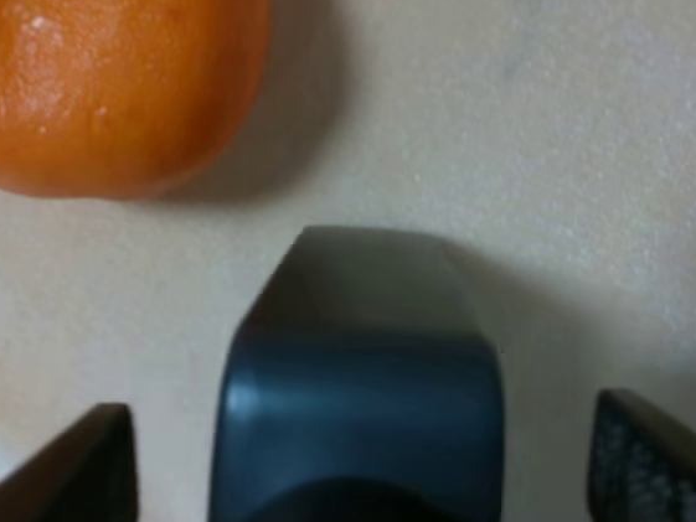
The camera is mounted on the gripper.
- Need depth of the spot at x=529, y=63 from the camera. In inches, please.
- About 6.9 in from the camera.
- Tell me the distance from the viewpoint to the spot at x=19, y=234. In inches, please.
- It's roughly 7.4 in from the lens.
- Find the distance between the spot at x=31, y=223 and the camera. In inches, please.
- Roughly 7.4 in from the viewpoint.
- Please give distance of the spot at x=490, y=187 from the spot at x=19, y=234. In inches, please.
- Approximately 4.6 in.
